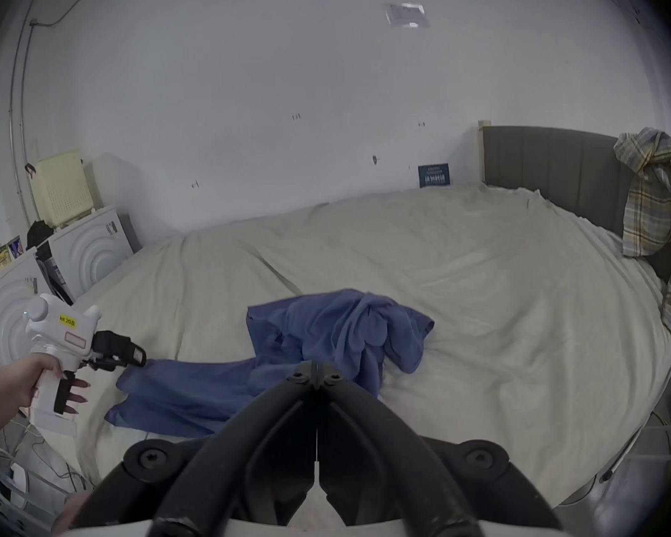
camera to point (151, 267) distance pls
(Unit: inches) 30.0 inches
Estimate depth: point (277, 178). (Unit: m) 1.118 meters
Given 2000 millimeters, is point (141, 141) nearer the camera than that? Yes
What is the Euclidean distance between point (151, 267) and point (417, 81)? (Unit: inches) 58.8 inches
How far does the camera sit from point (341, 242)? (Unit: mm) 653 millimeters
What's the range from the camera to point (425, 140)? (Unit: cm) 103.5 centimeters
